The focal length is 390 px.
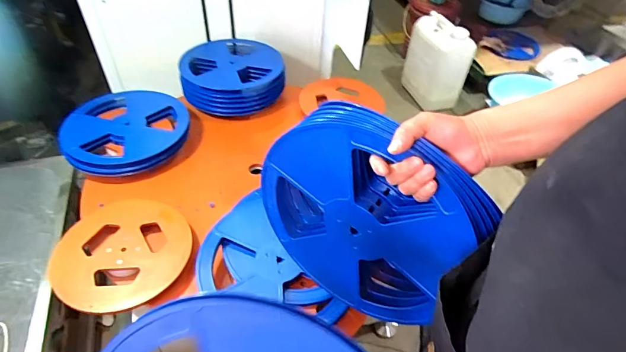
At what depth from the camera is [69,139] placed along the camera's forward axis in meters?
0.97

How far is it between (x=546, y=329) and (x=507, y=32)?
7.591 ft

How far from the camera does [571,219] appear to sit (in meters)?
0.23

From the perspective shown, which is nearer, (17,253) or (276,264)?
(276,264)

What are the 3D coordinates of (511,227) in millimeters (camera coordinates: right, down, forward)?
(154, 40, 298)

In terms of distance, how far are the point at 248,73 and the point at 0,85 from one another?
45.23 inches

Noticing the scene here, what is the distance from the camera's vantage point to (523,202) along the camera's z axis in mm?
304

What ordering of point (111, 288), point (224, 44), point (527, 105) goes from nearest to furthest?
point (527, 105), point (111, 288), point (224, 44)

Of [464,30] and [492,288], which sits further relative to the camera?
[464,30]

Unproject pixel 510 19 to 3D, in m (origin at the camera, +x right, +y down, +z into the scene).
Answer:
(1.164, -0.922, 2.278)

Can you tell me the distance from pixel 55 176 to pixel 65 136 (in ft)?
0.47

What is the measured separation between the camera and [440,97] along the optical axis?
197.6 cm

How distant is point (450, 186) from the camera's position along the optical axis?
425mm

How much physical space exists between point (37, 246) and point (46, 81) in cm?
108.6

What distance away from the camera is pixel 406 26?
2.10 metres

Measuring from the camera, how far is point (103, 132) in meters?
1.00

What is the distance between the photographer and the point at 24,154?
1.68 meters

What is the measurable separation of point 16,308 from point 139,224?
28.2 cm

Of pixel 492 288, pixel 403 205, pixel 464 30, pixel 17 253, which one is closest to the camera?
pixel 492 288

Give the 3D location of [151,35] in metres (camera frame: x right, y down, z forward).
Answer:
(-0.565, -0.493, 1.350)

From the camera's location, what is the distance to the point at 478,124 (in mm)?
412

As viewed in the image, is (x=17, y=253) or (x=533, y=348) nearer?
(x=533, y=348)
